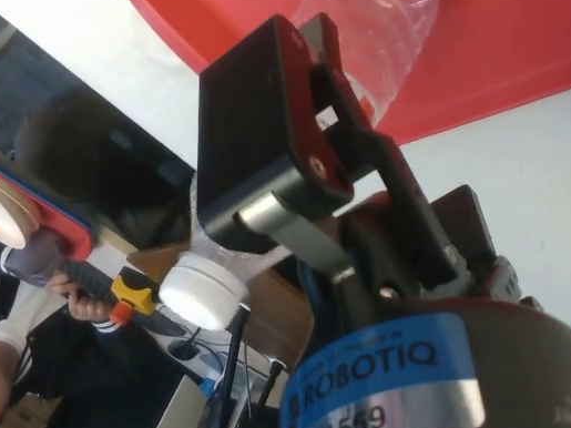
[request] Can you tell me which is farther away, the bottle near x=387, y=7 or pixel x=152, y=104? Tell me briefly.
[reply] Between the bottle near x=387, y=7 and pixel x=152, y=104, the one lying at greater depth is pixel x=152, y=104.
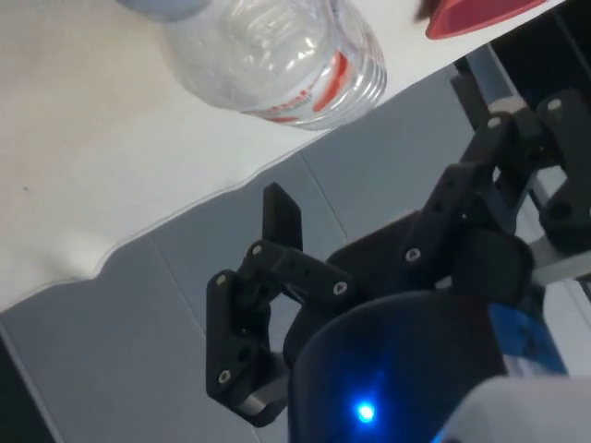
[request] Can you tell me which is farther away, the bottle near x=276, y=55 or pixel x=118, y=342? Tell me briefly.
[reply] Between the bottle near x=276, y=55 and pixel x=118, y=342, the one lying at greater depth is pixel x=118, y=342.
